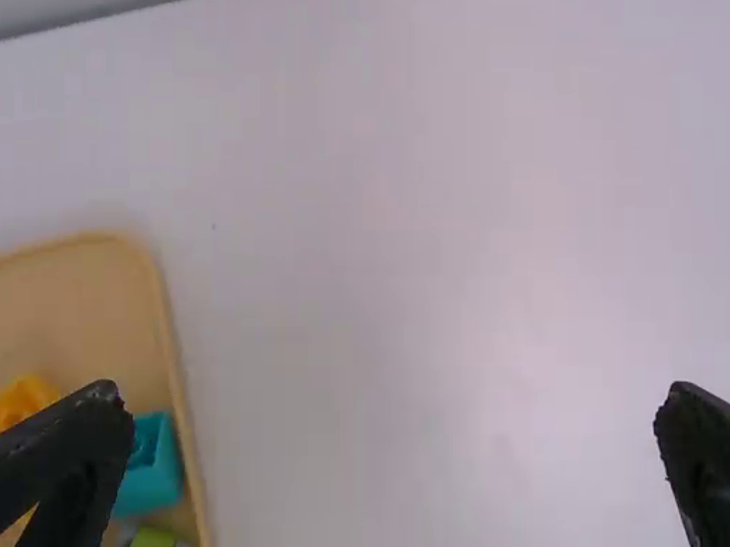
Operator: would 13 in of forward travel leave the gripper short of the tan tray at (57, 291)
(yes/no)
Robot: No.
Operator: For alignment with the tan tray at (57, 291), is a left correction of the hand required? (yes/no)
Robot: Yes.
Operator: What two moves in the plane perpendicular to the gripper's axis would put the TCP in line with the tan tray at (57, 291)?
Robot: 6.9 in left; 3.6 in down.
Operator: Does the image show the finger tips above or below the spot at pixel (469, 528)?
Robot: Above.
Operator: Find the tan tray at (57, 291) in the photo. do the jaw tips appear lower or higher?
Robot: Lower.
